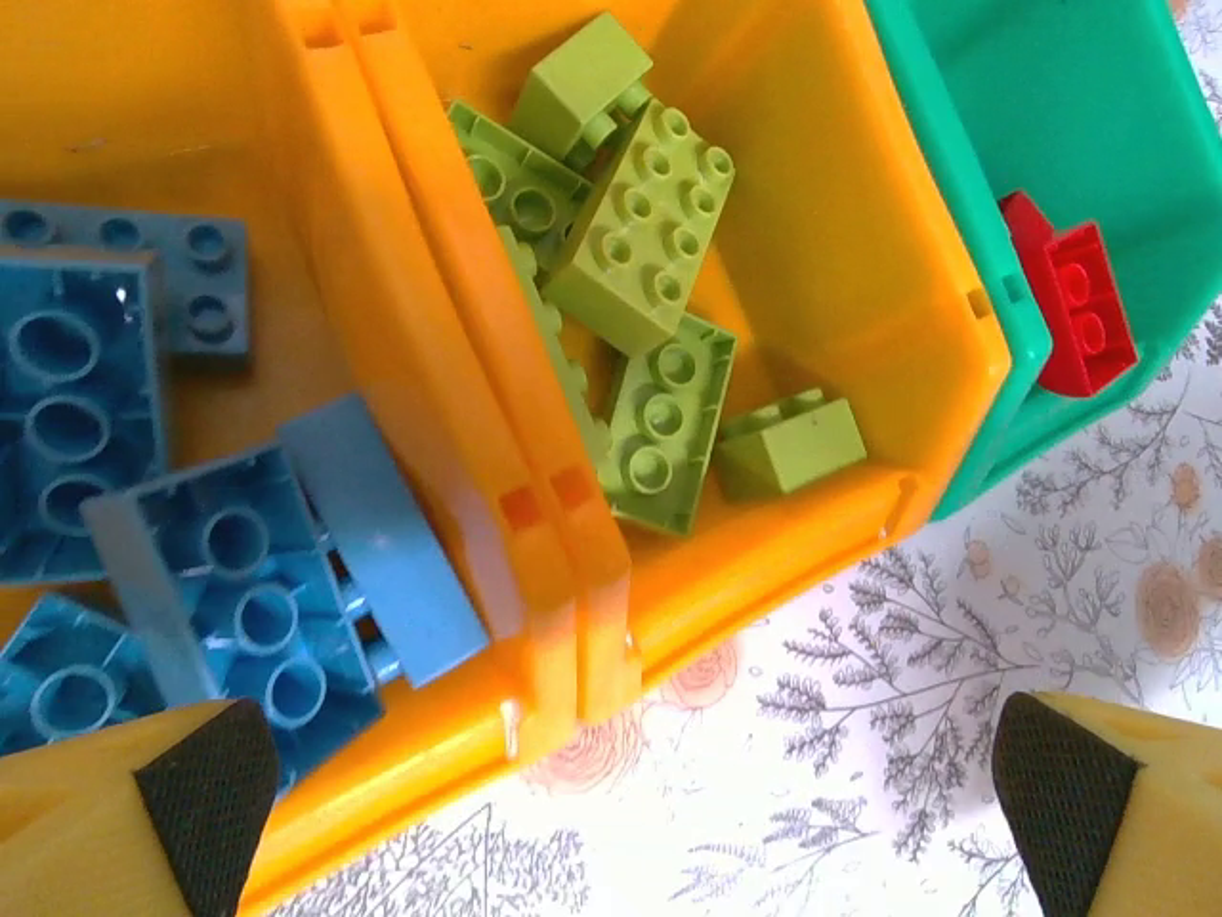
If this picture were projected onto a screen, which side would the blue brick near <83, 415> be on for the audience in front: right or left?
a) right b) left
=> b
Does moving the lime green brick near <673, 386> a short way to the left in the image take it farther from the blue brick near <83, 415>?
a) no b) yes
=> a
To stretch a string straight from the camera to one object, which needs the shorter string, the lime green brick near <673, 386> or the blue brick near <83, 415>?
a) the lime green brick b) the blue brick
=> b
